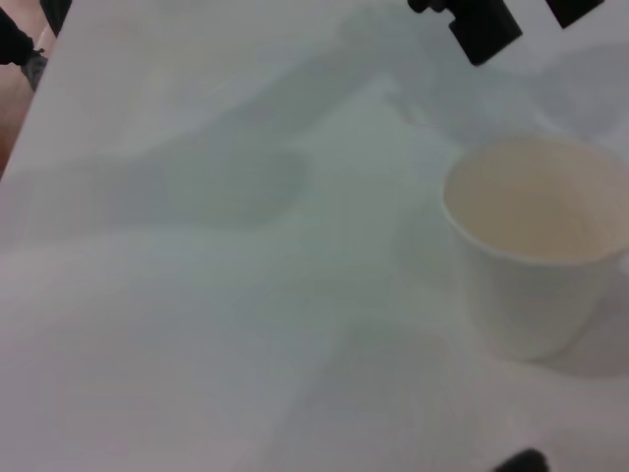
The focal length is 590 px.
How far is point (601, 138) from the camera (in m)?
0.368
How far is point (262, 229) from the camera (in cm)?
35.9
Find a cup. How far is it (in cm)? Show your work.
Location: (536, 206)
Endpoints: (535, 137), (535, 358)
Span in pixels = 358 − 137 = 221 px
Physical span ≈ 9.8 cm
Distance = focal length × physical span / span in pixels = 590 × 9.8 / 221 = 26.2 cm
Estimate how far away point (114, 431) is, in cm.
28.1
